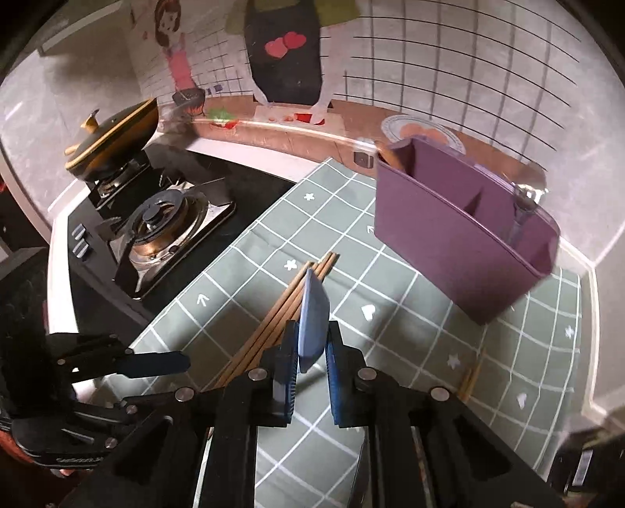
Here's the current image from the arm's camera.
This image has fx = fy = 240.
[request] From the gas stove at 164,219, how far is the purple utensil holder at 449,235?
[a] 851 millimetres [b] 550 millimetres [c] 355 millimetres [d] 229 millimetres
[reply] c
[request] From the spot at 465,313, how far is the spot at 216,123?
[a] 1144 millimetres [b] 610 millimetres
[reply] b
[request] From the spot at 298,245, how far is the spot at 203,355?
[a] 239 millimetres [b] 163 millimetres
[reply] b
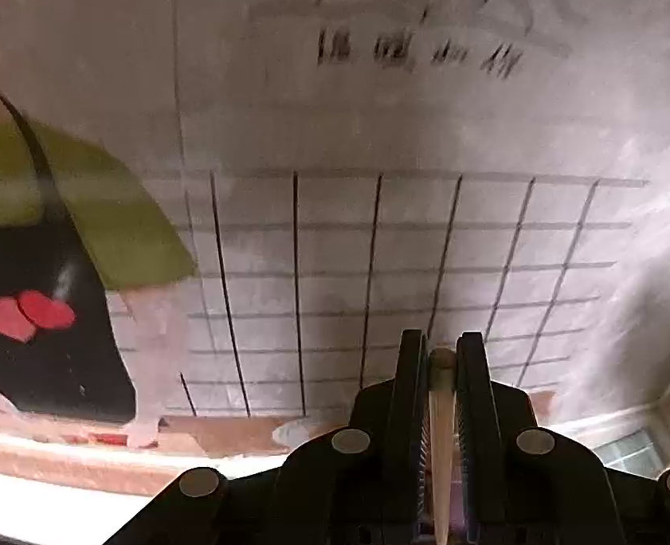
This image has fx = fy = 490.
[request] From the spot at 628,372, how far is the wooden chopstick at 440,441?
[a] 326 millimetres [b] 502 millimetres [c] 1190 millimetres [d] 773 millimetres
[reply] a
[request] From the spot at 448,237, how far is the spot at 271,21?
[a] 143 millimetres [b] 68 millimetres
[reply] a
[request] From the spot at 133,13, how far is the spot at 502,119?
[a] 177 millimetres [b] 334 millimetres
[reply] a
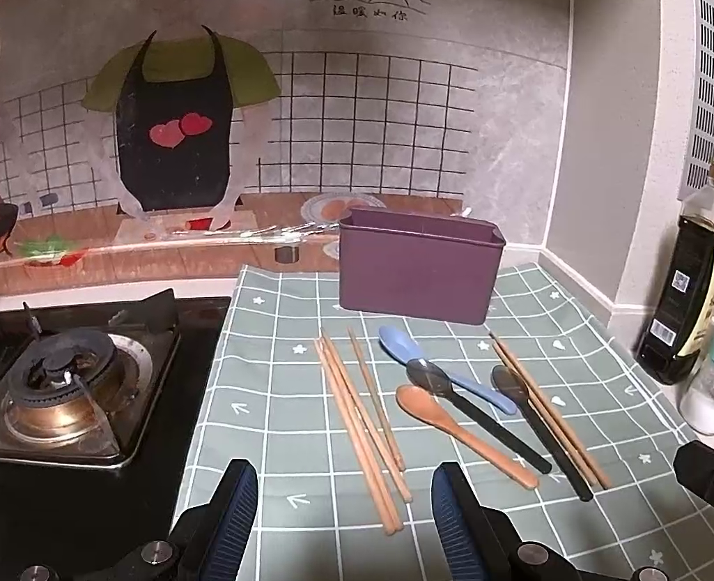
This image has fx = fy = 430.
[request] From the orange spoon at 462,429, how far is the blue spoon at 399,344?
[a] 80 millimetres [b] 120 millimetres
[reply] b
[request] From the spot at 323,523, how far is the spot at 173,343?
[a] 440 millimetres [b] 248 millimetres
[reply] b
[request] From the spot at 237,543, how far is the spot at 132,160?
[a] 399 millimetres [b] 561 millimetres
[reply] b
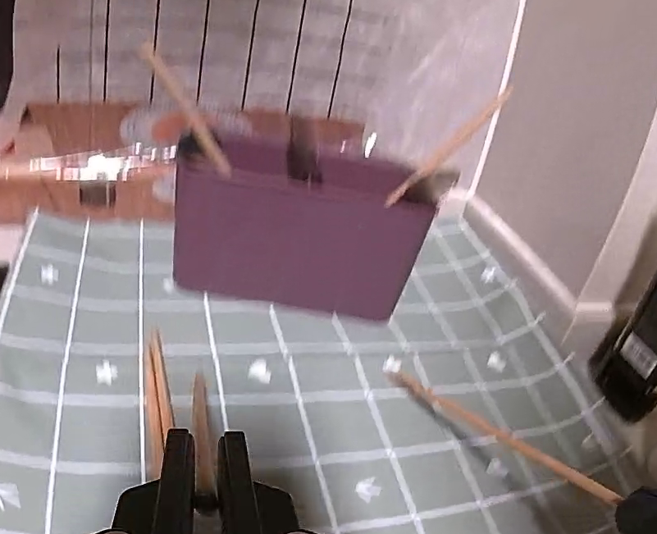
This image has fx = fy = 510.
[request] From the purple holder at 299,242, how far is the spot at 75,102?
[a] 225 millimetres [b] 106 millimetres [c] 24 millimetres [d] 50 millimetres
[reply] a
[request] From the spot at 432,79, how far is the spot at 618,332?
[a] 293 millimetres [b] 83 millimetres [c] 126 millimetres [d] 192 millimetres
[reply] a
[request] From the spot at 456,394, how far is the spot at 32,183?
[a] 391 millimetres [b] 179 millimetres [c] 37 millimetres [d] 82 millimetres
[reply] a
